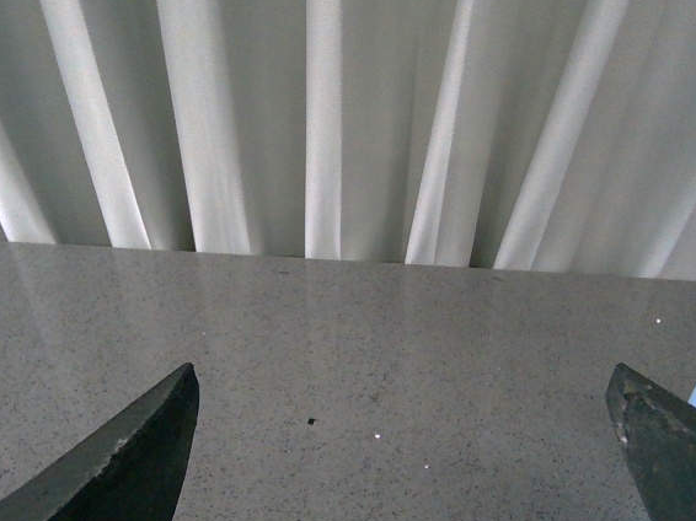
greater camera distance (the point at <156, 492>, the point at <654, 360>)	the point at <654, 360>
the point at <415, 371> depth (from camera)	19.0 inches
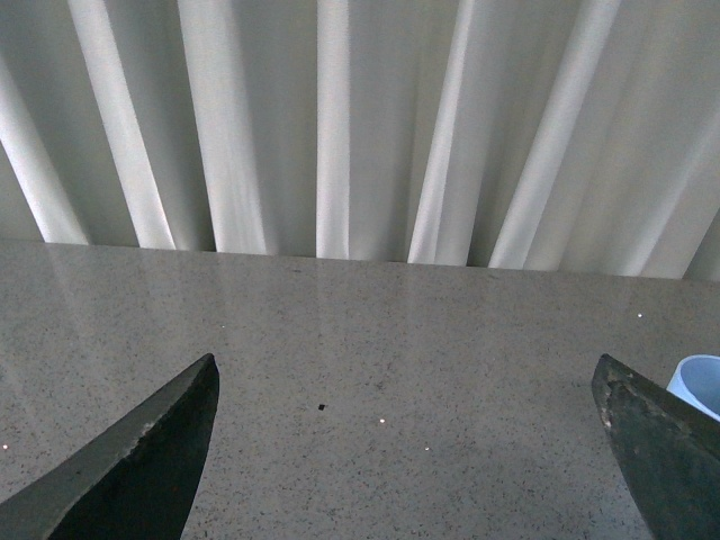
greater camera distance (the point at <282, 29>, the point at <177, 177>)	the point at <177, 177>
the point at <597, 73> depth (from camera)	19.7 inches
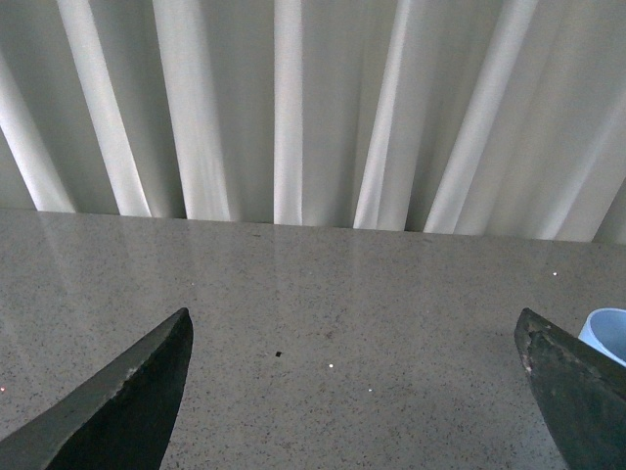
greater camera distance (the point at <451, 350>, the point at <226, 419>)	the point at <451, 350>
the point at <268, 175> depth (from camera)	25.7 inches
